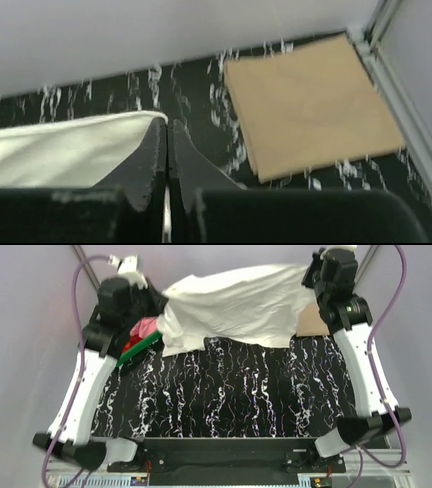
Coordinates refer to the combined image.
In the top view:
Input: The folded tan t-shirt at (308, 106) is how far from the camera?
[1] 385 mm [2] 580 mm
Output: [2] 580 mm
Input: Compared to 300 mm, is the folded tan t-shirt at (308, 106) wider?
[1] Yes [2] No
Output: [2] No
